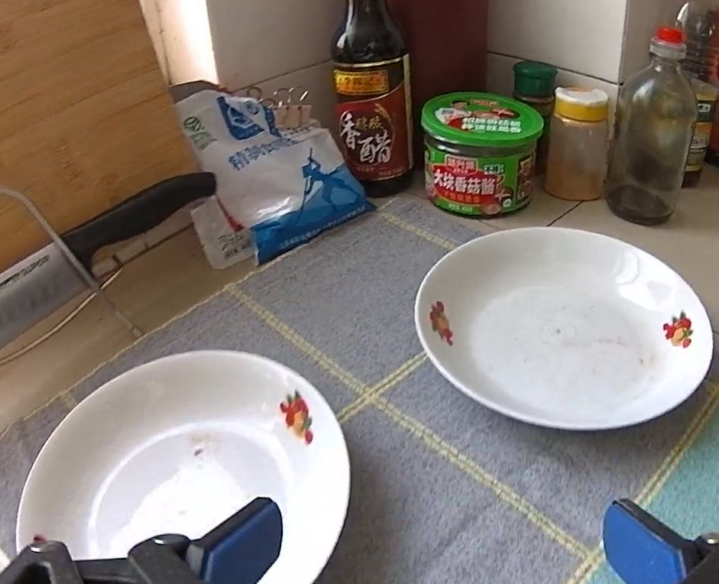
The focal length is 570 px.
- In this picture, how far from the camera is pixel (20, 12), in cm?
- Maybe 32.3 cm.
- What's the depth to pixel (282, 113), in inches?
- 18.5 in.
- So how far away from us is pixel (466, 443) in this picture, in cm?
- About 29.3 cm.
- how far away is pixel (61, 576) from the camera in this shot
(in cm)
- Maybe 7.6 cm.
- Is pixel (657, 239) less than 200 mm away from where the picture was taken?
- no
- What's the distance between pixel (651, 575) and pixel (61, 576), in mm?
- It's about 112 mm.
